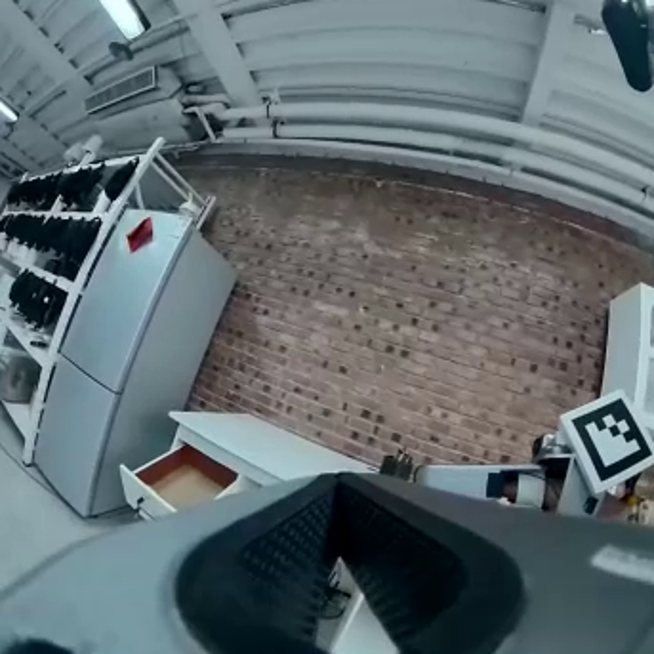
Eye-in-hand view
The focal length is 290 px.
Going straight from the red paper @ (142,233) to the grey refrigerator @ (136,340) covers 53 cm.
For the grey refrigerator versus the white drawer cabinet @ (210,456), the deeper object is the grey refrigerator.
